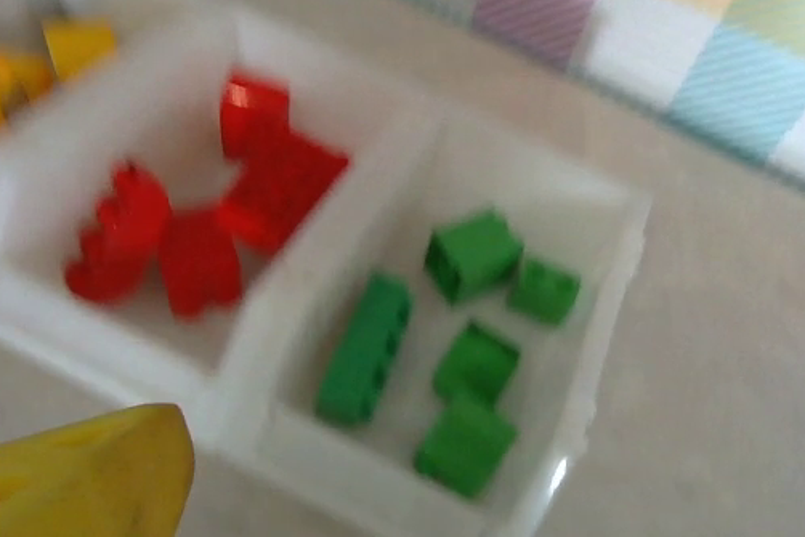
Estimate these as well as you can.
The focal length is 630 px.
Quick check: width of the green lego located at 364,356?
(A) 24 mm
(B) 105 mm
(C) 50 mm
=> A
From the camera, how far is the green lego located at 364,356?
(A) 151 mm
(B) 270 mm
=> B
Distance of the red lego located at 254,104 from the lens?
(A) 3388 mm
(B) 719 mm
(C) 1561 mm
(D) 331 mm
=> D
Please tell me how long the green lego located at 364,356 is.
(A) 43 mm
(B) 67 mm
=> B
